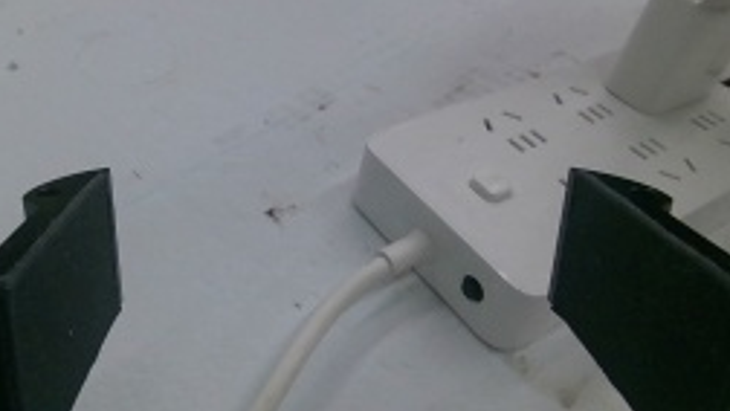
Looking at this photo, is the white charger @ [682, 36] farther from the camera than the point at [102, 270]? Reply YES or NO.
YES.
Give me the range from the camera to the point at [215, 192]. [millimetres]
Seen from the camera, the point at [215, 192] lies at a depth of 242 millimeters.
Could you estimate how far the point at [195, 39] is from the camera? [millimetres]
The distance between the lens and the point at [195, 39] is 324 millimeters.
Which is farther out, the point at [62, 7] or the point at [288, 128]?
Measured from the camera, the farther of the point at [62, 7] and the point at [288, 128] is the point at [62, 7].
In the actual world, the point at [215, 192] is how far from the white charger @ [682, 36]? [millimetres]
distance from the point at [215, 192] to the white charger @ [682, 36] is roughly 191 millimeters
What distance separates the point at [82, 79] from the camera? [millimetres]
The camera is separated from the point at [82, 79] by 281 millimeters.
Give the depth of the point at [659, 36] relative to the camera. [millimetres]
Along the camera's viewing axis, the point at [659, 36] is 265 millimeters out.
